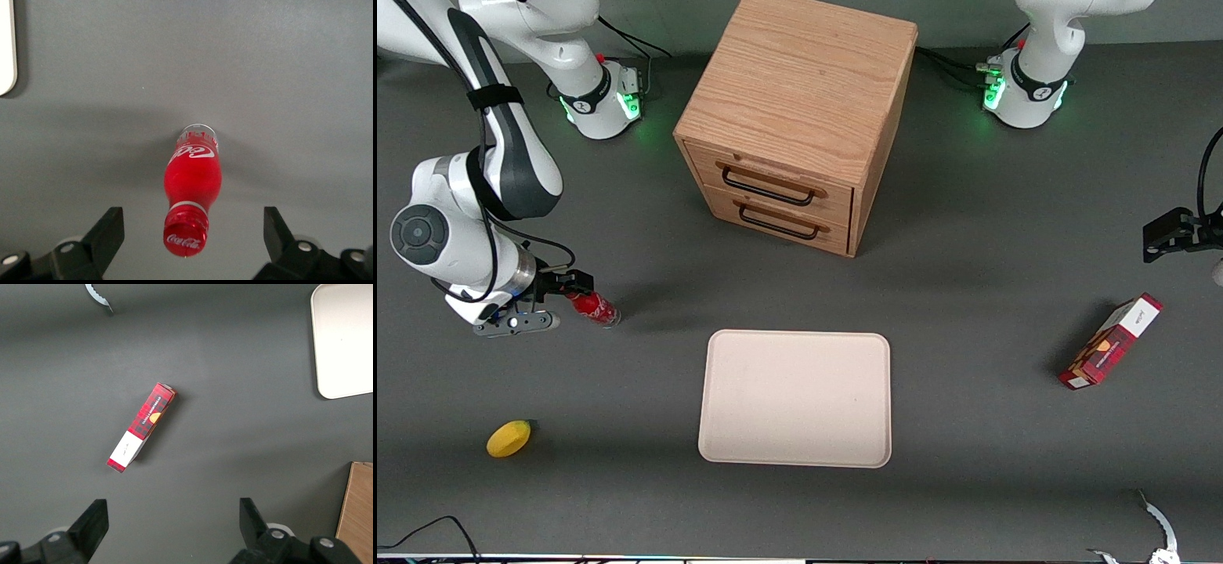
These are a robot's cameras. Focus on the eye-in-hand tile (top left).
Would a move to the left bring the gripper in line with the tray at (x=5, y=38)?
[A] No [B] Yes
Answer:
[B] Yes
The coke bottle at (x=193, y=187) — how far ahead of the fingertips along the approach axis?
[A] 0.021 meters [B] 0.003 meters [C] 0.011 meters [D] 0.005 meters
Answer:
[A] 0.021 meters
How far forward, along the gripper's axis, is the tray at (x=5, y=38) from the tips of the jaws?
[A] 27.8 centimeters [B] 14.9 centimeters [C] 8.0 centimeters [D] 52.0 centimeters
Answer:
[B] 14.9 centimeters
